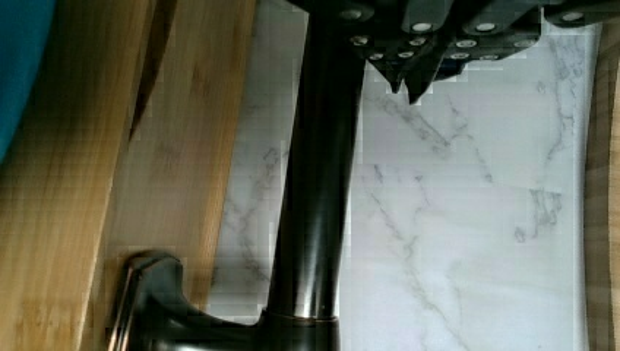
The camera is 22.3cm above the work surface.
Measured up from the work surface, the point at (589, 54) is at 0.0cm.
